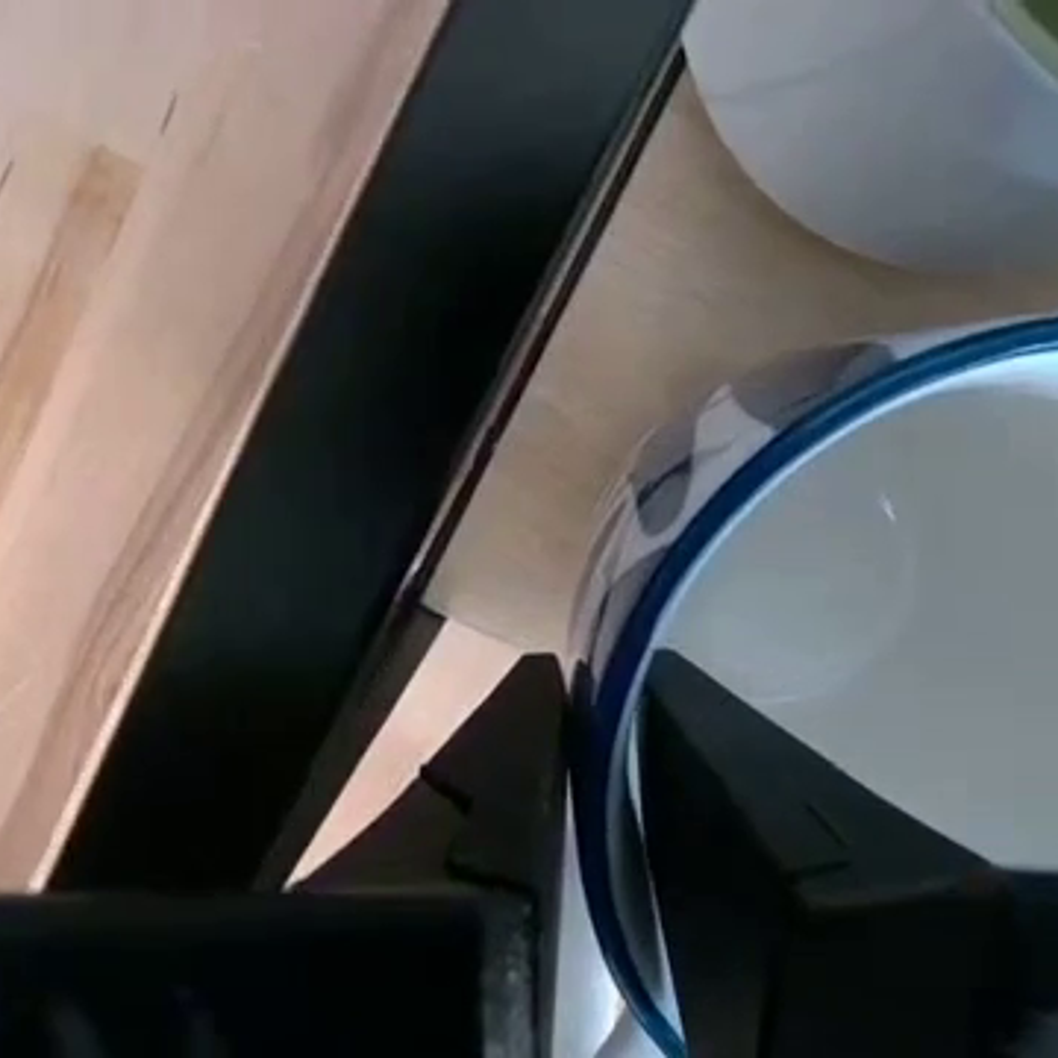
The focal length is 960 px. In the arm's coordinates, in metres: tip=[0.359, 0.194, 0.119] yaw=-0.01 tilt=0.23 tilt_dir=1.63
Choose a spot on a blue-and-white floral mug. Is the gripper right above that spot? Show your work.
Blue-and-white floral mug: pixel (1027, 706)
Going straight down, the gripper lands at: (575, 573)
Error right in the picture ≈ 0.072 m
Error up in the picture ≈ -0.015 m
Picture right, in the arm's axes = (cos(yaw), sin(yaw)) = (cos(-0.01), sin(-0.01)) = (1.000, -0.010)
Picture up, in the arm's axes = (-sin(yaw), cos(yaw)) = (0.010, 1.000)
Move = error right × picture right + error up × picture up = 0.072 × (1.000, -0.010) + (-0.015) × (0.010, 1.000) = (0.072, -0.016) m
Goal = tip + move = (0.359, 0.194) + (0.072, -0.016) = (0.431, 0.178) m
Distance to move = √(0.072² + (-0.016)²) = 0.074 m
Lined up (within 0.02 m)? 0.074 ≥ 0.02, so no
